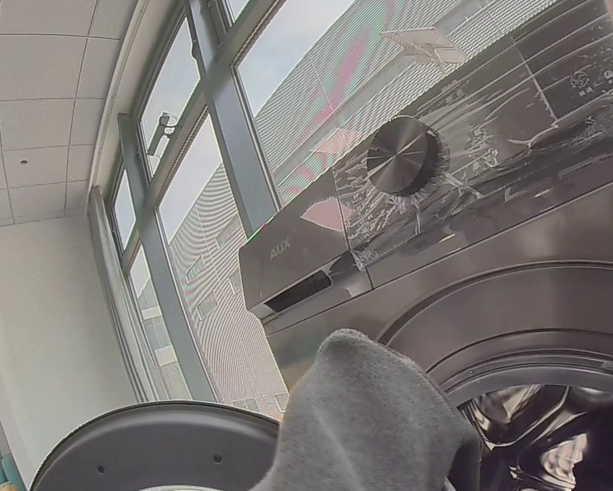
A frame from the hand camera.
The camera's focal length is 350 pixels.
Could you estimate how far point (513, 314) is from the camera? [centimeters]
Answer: 21.2 centimeters
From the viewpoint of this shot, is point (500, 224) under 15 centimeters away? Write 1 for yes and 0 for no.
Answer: 0
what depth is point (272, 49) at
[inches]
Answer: 58.2 inches
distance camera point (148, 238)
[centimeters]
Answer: 274.7 centimeters
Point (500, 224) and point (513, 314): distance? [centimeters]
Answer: 6.6 centimeters
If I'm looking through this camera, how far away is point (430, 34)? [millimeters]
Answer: 892 millimeters
